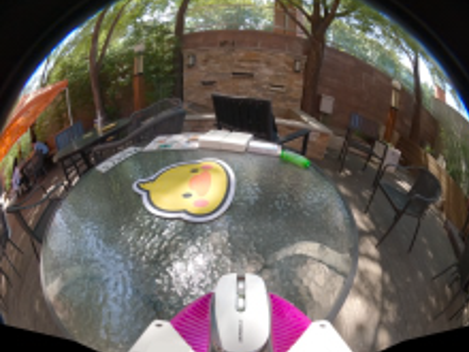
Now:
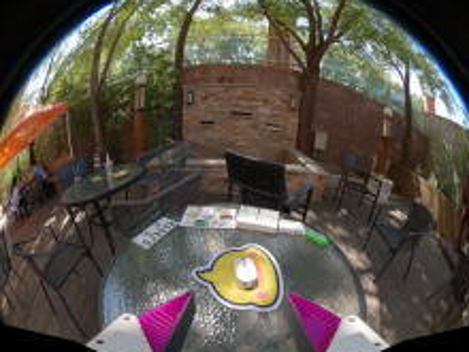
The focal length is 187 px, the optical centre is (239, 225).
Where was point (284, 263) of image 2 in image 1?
[245, 178]
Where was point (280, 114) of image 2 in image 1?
[284, 75]
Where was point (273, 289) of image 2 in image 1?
[218, 198]
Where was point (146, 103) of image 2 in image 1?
[144, 68]
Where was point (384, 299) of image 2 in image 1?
[387, 268]
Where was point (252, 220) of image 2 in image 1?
[218, 139]
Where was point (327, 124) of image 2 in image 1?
[333, 89]
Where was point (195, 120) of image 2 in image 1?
[196, 81]
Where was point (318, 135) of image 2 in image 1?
[324, 99]
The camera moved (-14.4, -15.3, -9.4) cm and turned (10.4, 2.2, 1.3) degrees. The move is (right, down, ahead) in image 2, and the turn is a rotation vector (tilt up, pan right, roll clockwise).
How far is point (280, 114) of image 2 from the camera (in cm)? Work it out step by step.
Same point in image 1: (284, 75)
Lens distortion: too large to triangulate
Depth ~ 355.3 cm
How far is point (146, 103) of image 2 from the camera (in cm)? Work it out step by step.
Same point in image 1: (144, 68)
Lens distortion: too large to triangulate
Depth ~ 262.1 cm
